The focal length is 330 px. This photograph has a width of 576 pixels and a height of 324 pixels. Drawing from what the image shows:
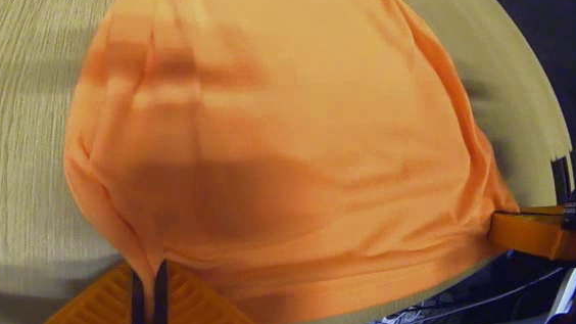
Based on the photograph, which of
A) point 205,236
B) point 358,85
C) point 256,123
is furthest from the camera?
point 358,85

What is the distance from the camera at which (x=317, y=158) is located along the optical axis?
0.189m

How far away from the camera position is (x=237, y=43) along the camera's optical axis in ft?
0.654

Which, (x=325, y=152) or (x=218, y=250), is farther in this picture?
(x=325, y=152)

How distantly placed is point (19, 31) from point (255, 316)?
0.817ft

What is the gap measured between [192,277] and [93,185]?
70 mm

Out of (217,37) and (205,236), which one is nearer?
(205,236)

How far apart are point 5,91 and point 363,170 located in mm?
223

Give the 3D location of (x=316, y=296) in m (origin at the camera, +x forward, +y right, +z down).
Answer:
(0.165, 0.022, 0.081)

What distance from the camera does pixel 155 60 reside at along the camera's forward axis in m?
0.172

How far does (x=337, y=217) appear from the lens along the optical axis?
18.3cm

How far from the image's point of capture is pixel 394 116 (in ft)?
0.754

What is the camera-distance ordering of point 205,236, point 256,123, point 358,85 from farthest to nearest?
point 358,85 → point 256,123 → point 205,236

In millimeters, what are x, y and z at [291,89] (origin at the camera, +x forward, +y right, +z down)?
(201, 4, -50)

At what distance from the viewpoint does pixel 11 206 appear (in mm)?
117

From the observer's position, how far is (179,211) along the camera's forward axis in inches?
5.89

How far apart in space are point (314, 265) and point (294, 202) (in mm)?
40

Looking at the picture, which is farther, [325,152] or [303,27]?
[303,27]

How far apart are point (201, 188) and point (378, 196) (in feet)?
0.359

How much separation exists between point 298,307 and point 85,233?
11.9 centimetres

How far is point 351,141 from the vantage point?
205 millimetres

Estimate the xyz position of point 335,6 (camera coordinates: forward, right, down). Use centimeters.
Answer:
(25.8, 5.4, -14.6)

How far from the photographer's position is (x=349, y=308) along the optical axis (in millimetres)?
172
